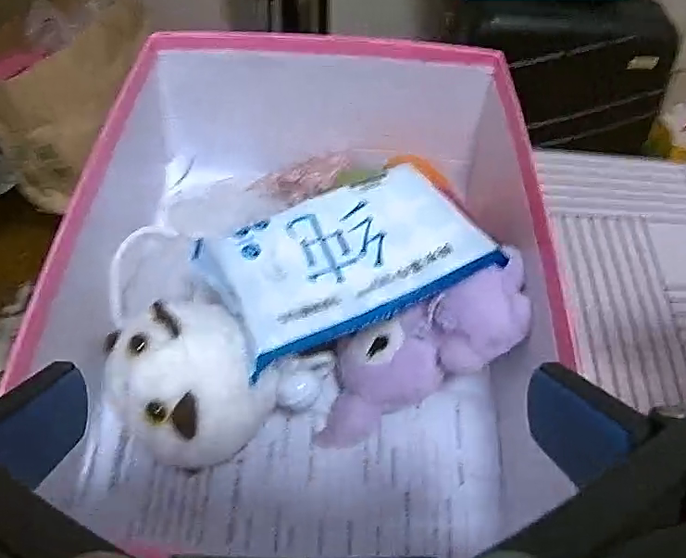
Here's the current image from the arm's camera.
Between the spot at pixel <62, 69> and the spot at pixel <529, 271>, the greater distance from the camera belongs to the spot at pixel <62, 69>.
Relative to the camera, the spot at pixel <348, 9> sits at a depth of 43 inches.
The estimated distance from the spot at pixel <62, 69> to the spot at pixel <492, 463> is 34 inches.
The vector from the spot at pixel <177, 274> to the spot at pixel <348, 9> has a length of 36 inches.
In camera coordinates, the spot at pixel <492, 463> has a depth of 13 inches.
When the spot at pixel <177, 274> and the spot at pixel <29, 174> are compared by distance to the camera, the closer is the spot at pixel <177, 274>.
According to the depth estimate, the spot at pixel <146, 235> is 14 inches from the camera.
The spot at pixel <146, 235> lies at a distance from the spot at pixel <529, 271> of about 7 inches.
